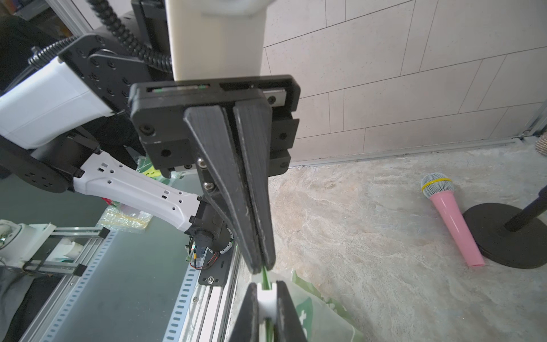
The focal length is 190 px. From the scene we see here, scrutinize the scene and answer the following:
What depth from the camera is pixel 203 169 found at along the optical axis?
0.119 meters

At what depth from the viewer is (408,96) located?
484mm

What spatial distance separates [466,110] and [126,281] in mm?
1001

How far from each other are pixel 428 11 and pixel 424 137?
300 millimetres

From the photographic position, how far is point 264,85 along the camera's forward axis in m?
0.129

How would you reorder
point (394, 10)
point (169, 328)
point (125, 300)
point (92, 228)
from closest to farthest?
point (394, 10) → point (169, 328) → point (125, 300) → point (92, 228)

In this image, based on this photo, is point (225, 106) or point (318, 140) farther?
point (318, 140)

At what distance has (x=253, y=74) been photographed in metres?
0.127

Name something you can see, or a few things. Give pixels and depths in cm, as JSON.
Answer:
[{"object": "small white slider", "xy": [266, 299], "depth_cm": 7.8}]

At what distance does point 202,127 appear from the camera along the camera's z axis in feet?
0.317

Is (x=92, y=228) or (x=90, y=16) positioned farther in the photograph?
(x=92, y=228)

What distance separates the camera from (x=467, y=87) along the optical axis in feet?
1.472

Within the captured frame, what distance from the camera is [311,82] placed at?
0.499 metres

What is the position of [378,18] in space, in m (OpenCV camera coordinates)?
(0.230, -0.307, 0.388)

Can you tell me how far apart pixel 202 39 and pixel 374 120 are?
1.863 ft

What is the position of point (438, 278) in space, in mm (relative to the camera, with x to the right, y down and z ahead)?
(313, 162, 344)

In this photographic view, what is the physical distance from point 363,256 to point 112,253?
73.8cm

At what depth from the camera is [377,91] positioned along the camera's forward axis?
19.26 inches
